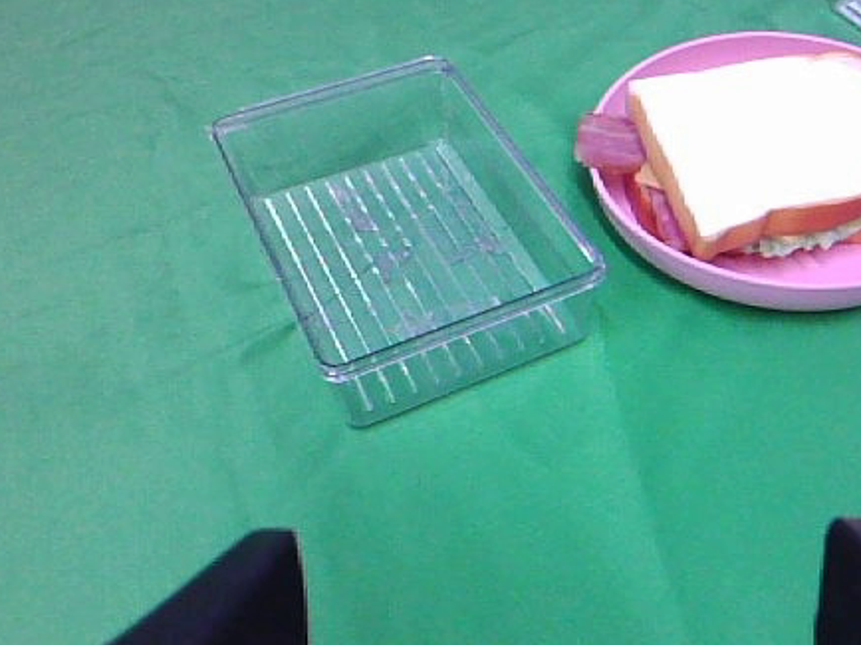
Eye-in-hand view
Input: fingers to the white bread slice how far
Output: about 15.9 inches
